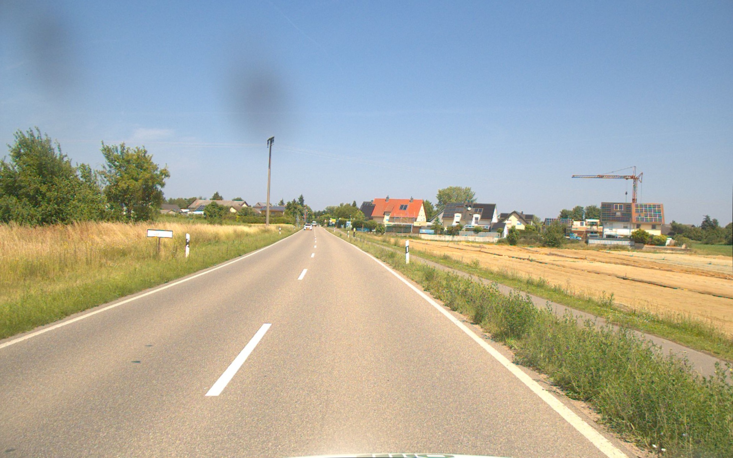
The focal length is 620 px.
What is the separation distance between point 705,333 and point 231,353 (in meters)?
11.1

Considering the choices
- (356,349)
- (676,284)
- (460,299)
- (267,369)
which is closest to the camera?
(267,369)

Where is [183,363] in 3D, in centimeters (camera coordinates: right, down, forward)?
(-210, 146, 685)

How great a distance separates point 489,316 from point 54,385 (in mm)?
6353

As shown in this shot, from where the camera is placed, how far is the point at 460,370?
260 inches

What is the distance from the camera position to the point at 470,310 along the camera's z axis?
434 inches

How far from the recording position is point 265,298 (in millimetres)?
12788

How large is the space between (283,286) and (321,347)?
7.85 metres

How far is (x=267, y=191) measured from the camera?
7898 cm

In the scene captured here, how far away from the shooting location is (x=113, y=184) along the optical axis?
40.3 m

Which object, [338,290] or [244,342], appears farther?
[338,290]

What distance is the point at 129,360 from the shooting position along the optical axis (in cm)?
687

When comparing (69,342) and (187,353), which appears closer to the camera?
(187,353)

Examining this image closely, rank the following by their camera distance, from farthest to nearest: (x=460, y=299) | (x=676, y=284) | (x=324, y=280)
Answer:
(x=676, y=284)
(x=324, y=280)
(x=460, y=299)

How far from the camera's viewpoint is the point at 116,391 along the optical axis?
5.64 m

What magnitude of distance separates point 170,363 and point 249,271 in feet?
43.5

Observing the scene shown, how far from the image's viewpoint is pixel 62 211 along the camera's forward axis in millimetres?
31634

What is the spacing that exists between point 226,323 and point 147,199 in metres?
33.3

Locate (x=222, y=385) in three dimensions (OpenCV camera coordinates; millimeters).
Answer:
(-1437, 1462, 5893)

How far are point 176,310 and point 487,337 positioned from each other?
17.8 ft

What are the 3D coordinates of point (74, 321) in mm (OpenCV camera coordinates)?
(-4589, 1408, 9501)

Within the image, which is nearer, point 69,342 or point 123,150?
point 69,342

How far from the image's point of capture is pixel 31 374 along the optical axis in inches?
246
